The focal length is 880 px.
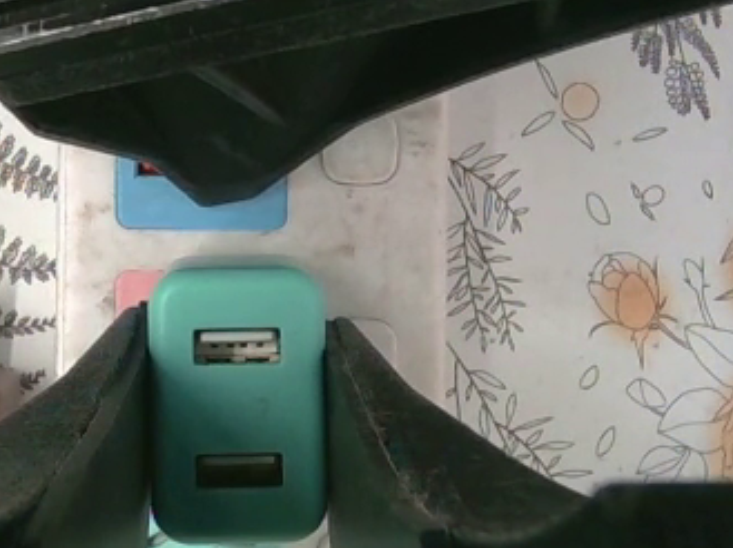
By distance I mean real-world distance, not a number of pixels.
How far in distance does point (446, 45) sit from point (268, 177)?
49 mm

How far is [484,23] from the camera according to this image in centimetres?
10.9

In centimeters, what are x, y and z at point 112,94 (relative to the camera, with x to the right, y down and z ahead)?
(-3.5, -2.5, 11.6)

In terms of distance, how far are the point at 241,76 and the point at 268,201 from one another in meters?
0.06

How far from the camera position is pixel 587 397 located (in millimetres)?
217

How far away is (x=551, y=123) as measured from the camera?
0.698 feet

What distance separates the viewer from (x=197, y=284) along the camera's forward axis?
125 mm

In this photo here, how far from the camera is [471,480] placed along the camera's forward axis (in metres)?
0.08

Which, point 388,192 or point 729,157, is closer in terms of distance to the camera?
point 388,192

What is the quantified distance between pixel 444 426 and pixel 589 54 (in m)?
0.14

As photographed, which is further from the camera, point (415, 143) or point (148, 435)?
point (415, 143)

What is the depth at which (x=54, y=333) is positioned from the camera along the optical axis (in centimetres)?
19.4

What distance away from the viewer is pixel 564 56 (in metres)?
0.21

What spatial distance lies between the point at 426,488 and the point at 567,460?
14.6 centimetres

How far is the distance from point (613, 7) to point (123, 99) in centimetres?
6.5

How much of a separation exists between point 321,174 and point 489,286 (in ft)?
0.19

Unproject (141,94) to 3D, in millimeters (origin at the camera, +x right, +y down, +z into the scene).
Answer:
(-33, -26, 125)

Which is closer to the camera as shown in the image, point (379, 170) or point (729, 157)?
point (379, 170)

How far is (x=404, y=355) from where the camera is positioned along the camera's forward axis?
0.18m

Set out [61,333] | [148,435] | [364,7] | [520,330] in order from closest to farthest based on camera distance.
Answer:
[364,7] → [148,435] → [61,333] → [520,330]

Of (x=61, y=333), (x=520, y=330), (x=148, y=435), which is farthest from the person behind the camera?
(x=520, y=330)

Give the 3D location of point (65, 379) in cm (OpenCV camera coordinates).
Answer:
(-3.7, 1.3, 10.6)

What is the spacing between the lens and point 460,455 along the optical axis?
89mm
